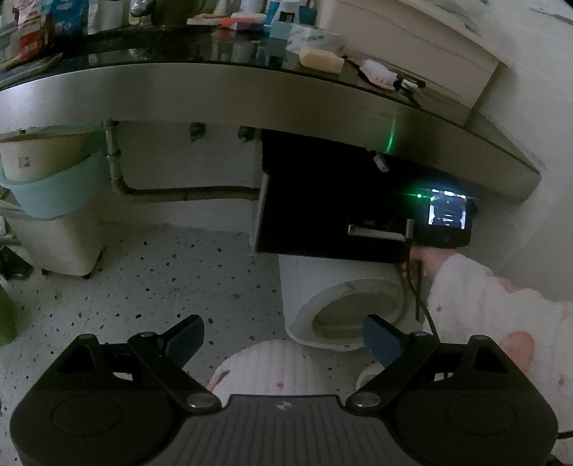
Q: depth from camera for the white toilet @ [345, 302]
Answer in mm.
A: 654mm.
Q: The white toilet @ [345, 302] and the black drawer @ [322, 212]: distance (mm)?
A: 279mm.
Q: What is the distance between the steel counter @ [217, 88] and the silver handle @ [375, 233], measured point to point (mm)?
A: 368mm.
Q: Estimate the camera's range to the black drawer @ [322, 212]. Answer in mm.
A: 482mm.
